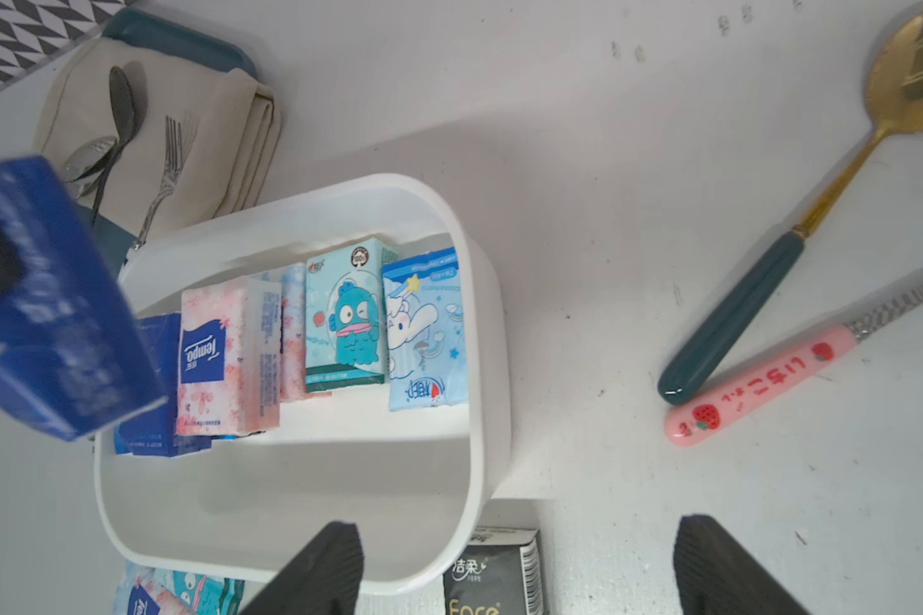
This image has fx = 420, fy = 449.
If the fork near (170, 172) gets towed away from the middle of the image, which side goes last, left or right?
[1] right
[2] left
1
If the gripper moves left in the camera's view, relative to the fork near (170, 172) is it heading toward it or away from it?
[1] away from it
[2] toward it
2
